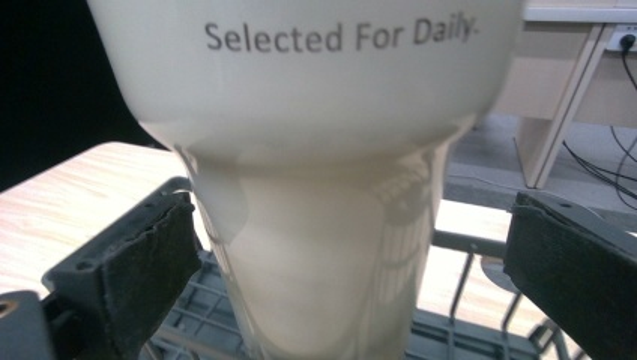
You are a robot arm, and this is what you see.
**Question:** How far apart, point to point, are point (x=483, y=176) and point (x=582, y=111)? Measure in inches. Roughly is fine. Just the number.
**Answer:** 17

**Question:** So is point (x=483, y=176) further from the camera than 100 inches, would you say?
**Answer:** No

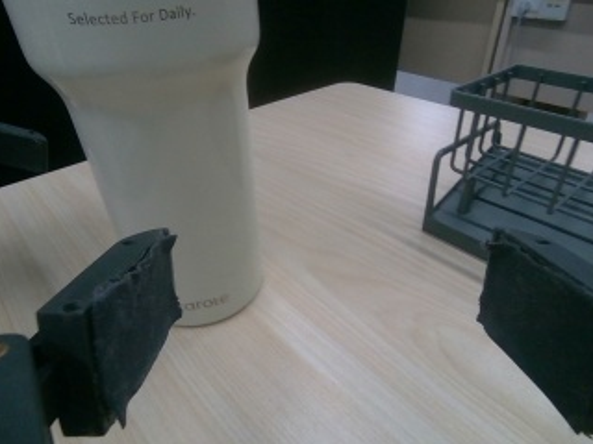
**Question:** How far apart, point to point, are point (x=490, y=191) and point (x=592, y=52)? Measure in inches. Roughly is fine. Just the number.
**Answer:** 53

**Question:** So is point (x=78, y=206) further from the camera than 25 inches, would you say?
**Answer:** No

